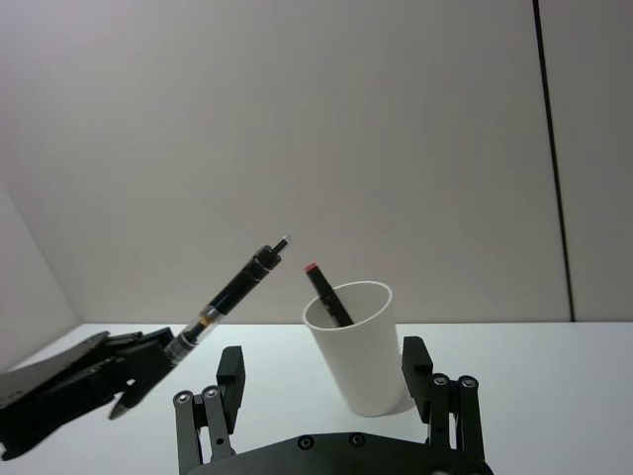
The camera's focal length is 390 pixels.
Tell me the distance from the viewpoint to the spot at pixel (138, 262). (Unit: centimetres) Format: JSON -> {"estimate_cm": 72.4}
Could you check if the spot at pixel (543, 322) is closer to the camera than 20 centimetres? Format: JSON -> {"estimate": false}
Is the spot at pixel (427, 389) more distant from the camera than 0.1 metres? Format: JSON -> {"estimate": true}
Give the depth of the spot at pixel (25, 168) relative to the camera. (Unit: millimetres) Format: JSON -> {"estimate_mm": 761}
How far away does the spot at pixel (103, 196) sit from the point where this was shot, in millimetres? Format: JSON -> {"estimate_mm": 685}
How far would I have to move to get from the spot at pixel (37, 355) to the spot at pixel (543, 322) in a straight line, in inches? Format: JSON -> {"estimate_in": 35.7}
